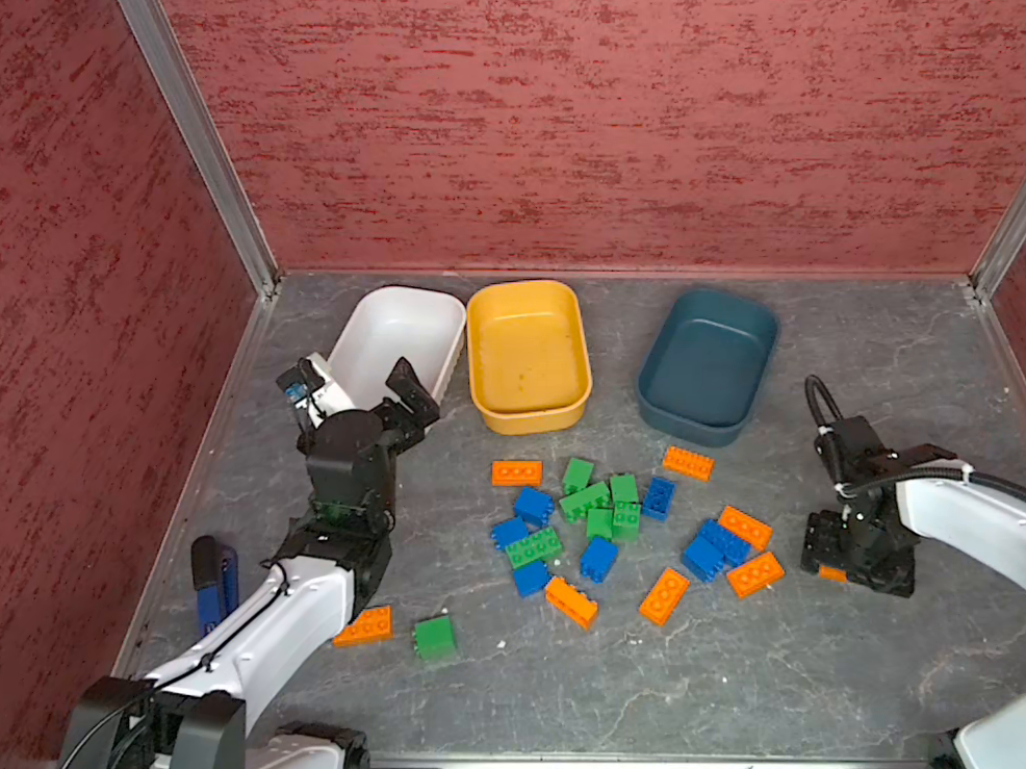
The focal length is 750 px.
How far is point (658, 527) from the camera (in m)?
0.96
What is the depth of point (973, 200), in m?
1.17
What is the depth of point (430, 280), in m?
1.24
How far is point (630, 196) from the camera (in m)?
1.15
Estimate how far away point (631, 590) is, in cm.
90.5
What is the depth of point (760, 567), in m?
0.91
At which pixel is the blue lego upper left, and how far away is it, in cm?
(532, 505), 95.9 cm
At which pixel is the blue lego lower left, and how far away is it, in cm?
(528, 582), 90.9 cm
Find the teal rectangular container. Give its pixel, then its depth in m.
(700, 373), 1.135 m
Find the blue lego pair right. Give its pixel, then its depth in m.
(713, 549), 0.913 m
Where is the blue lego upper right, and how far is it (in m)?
(662, 492), 0.972 m
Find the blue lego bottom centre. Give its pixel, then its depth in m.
(597, 558), 0.931 m
